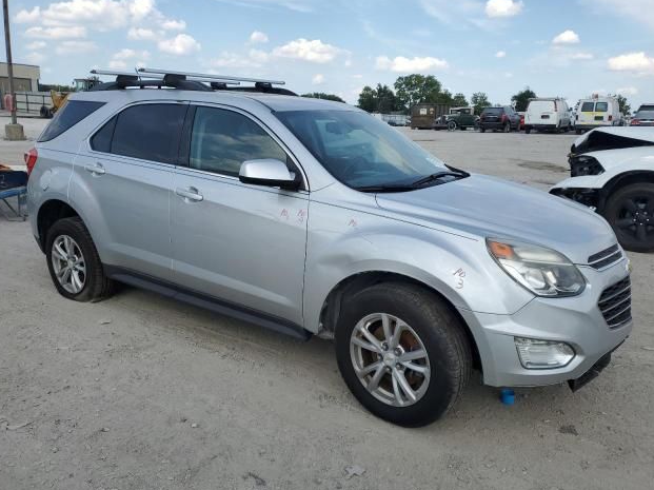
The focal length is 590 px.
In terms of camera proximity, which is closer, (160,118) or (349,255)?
(349,255)

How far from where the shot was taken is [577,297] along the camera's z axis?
110 inches

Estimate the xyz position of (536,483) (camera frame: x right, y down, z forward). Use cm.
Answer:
(97, 110, 273)

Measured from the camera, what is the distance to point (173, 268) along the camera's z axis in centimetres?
403

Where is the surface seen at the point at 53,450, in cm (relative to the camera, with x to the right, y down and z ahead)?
(-134, 100, 288)

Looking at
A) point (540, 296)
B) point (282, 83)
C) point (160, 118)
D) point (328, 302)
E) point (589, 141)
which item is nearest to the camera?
point (540, 296)

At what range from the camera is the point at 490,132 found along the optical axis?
38158 millimetres

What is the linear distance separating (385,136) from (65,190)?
251cm

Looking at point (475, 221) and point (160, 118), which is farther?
point (160, 118)

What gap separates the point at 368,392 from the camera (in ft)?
10.5

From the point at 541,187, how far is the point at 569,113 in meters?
29.3

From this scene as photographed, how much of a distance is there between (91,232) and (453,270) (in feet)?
9.71

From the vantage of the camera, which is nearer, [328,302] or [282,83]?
[328,302]

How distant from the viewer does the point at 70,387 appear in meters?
3.49

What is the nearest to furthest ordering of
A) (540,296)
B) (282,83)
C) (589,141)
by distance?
(540,296), (282,83), (589,141)

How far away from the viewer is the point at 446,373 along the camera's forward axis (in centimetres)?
285

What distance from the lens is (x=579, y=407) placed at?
11.1ft

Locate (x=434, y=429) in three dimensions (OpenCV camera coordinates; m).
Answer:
(0.57, 0.98, 3.14)

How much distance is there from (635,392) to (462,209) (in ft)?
5.25

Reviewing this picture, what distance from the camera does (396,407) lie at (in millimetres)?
3101

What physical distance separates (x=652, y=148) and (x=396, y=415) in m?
5.27

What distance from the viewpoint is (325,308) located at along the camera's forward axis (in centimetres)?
341

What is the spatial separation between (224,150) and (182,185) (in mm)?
370
